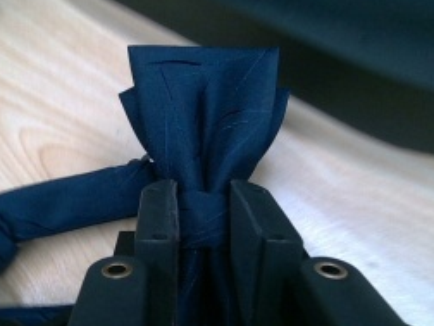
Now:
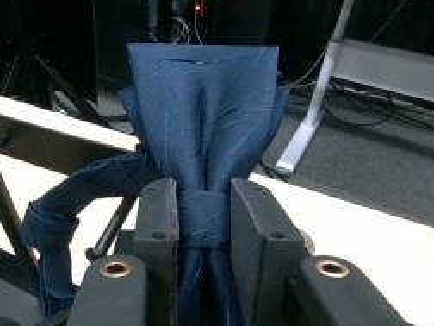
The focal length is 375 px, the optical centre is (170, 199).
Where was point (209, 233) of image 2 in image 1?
moved
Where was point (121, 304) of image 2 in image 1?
on the gripper
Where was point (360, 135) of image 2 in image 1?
out of view
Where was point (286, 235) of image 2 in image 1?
on the gripper
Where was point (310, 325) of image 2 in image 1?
on the gripper
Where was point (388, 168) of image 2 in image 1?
out of view
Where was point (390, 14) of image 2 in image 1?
out of view
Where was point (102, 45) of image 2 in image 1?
out of view
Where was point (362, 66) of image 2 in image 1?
out of view
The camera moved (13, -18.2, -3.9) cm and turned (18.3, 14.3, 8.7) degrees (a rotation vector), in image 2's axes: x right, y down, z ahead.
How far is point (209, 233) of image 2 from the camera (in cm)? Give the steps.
In image 1: it moved, so can't triangulate
Estimated depth ≈ 10.5 cm
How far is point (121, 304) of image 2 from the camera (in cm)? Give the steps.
In image 1: it moves with the camera, so can't triangulate
Estimated depth ≈ 6.2 cm
